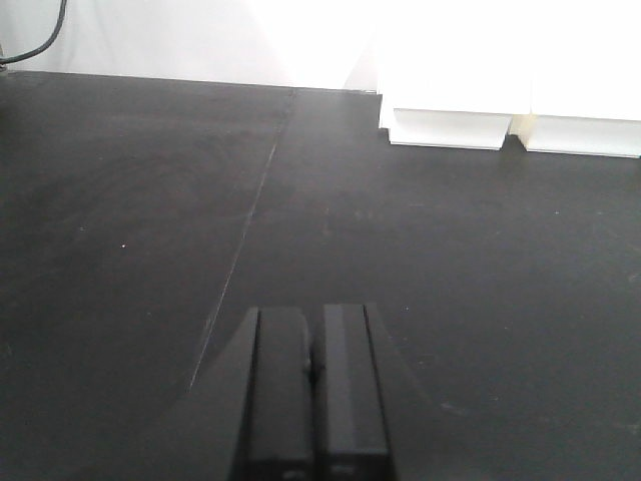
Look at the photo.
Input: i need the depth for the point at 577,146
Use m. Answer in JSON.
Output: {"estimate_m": 0.575}
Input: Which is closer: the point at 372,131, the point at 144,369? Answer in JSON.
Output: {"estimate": "point at 144,369"}
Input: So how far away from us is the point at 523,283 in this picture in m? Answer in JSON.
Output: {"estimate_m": 0.380}
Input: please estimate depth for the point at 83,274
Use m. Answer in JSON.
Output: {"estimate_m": 0.371}
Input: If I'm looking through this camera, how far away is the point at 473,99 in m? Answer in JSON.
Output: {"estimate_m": 0.545}
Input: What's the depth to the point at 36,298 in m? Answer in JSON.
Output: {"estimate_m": 0.348}
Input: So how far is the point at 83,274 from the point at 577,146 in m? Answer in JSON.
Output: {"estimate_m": 0.532}
